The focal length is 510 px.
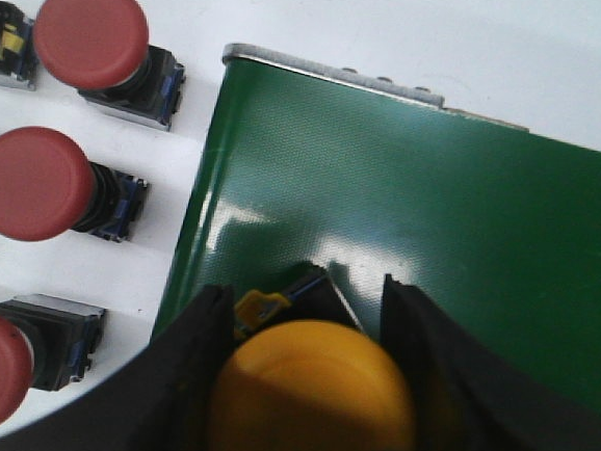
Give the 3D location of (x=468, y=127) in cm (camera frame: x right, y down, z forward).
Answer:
(5.9, -3.5, 17.9)

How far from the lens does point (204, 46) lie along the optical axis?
0.246 meters

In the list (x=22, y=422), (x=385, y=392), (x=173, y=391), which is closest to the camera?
(x=173, y=391)

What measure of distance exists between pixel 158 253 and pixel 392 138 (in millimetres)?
125

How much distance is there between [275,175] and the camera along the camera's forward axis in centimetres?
17.6

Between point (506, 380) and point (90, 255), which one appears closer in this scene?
point (506, 380)

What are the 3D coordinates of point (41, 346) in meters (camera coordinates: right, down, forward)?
(-0.093, 0.043, 0.187)

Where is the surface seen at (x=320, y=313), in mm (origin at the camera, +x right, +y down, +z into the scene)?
(5, 23, 136)

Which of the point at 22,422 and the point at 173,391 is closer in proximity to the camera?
the point at 173,391

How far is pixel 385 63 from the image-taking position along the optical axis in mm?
250

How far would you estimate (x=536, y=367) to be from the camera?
0.580 ft

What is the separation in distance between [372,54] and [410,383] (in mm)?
185

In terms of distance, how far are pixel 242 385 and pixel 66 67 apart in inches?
5.01

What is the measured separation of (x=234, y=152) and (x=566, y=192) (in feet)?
0.385

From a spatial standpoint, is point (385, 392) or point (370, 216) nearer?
point (385, 392)

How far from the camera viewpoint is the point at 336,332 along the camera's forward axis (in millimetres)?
104

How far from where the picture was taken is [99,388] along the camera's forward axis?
7.8 centimetres

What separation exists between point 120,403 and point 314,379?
37 mm

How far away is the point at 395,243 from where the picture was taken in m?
0.177

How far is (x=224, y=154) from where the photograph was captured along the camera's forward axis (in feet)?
0.579

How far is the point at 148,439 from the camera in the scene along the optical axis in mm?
68

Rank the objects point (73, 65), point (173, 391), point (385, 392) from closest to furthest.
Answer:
point (173, 391) → point (385, 392) → point (73, 65)

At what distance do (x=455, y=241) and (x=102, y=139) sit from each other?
0.549 feet
